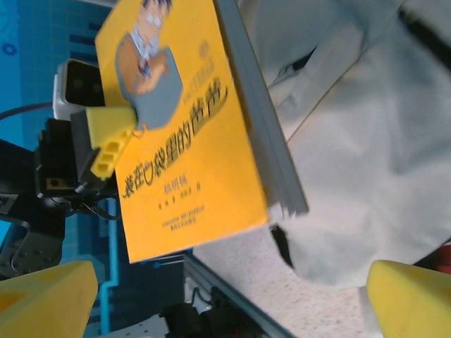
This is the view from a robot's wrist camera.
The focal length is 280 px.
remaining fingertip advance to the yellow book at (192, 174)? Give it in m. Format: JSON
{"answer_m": 0.073}
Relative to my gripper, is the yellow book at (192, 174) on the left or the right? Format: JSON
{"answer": "left"}
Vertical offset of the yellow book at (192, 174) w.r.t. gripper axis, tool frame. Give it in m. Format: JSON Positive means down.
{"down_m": -0.001}
